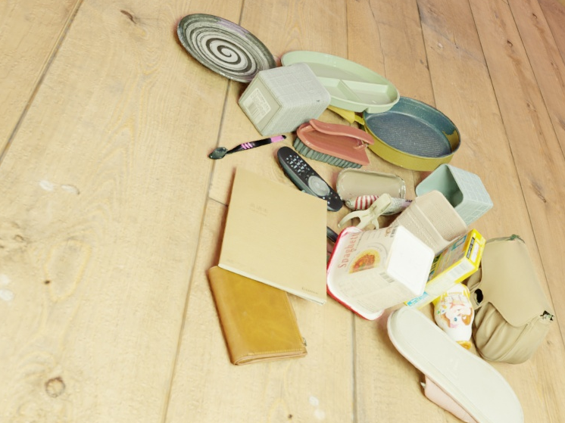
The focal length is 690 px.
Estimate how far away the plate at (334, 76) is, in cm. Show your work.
Opposite edges: (280, 58), (398, 101)
True size across the view ≈ 23.2 cm
Size in pixels = √((398 - 280)² + (101 - 58)²) = 126 px
Depth = focal length · true size / size in pixels = 690 · 23.2 / 126 = 127.0 cm
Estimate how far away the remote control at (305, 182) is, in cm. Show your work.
Opposite edges: (277, 149), (337, 211)
True size across the view ≈ 13.7 cm
Size in pixels = √((337 - 277)² + (211 - 149)²) = 86 px
Depth = focal length · true size / size in pixels = 690 · 13.7 / 86 = 109.9 cm
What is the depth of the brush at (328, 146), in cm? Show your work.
Opposite edges: (293, 145), (369, 160)
True size across the view ≈ 13.2 cm
Size in pixels = √((369 - 293)² + (160 - 145)²) = 77 px
Depth = focal length · true size / size in pixels = 690 · 13.2 / 77 = 118.3 cm
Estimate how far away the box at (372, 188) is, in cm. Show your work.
Opposite edges: (334, 185), (405, 194)
True size across the view ≈ 12.0 cm
Size in pixels = √((405 - 334)² + (194 - 185)²) = 72 px
Depth = focal length · true size / size in pixels = 690 · 12.0 / 72 = 115.0 cm
